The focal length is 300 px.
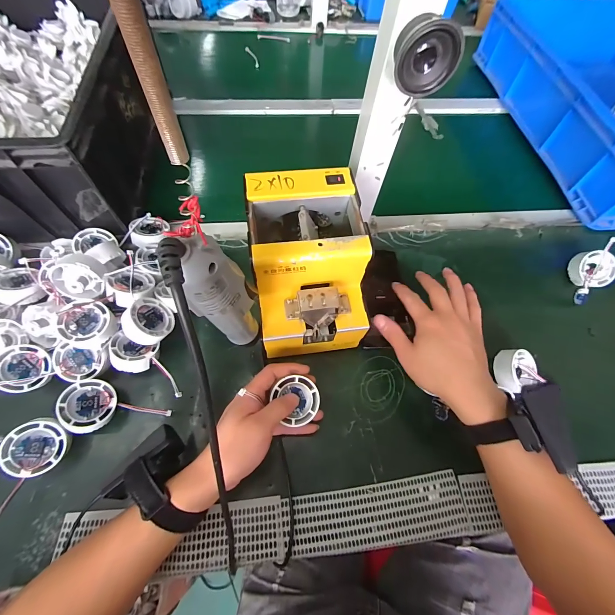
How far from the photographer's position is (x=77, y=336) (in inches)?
13.24

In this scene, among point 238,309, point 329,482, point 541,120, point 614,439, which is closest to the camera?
point 238,309

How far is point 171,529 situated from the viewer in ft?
0.875

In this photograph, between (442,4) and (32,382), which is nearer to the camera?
(442,4)

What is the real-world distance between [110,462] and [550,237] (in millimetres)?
711

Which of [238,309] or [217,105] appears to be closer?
[238,309]

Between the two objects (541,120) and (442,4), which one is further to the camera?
(541,120)

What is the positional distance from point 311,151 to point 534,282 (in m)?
0.914

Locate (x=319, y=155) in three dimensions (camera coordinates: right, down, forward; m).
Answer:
(0.045, -0.575, 1.129)

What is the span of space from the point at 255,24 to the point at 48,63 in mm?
504

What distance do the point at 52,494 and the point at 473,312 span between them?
1.680ft

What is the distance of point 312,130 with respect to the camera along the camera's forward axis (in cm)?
107.4

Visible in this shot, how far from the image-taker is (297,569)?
0.434 m

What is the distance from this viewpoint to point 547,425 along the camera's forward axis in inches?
10.09

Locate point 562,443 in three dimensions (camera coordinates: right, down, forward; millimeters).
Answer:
(213, 114, 250)

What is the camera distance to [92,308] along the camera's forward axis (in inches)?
13.83

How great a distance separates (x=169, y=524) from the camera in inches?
10.47

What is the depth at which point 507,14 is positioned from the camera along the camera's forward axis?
0.655m

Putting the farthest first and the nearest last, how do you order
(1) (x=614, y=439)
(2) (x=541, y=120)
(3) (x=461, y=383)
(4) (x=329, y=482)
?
(2) (x=541, y=120), (1) (x=614, y=439), (4) (x=329, y=482), (3) (x=461, y=383)

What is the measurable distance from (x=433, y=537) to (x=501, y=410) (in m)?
0.160

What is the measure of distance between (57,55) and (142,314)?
56.1 cm

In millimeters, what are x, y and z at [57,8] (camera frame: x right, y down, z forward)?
(-443, -530, 530)

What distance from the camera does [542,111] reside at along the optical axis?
582mm
